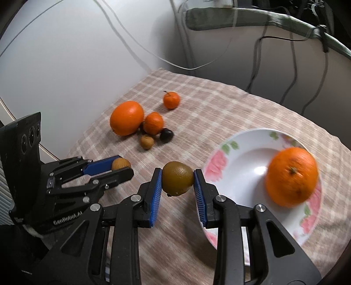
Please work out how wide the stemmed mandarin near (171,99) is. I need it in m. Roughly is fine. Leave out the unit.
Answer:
0.04
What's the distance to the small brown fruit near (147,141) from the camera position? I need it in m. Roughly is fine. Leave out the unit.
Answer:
0.24
